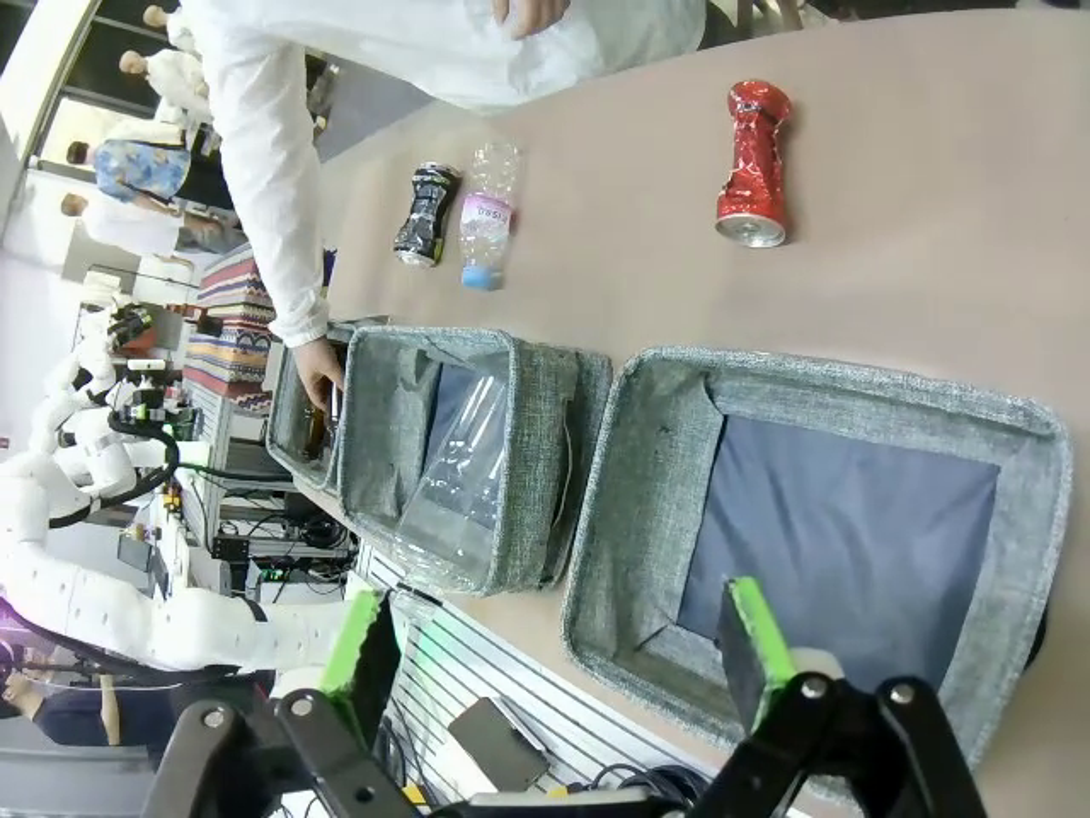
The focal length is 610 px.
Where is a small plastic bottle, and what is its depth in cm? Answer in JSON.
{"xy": [494, 174], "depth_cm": 67.7}
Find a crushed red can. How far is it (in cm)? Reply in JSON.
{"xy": [751, 196], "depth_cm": 39.7}
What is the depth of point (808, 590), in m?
0.368
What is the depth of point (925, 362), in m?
0.337
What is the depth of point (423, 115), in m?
2.944
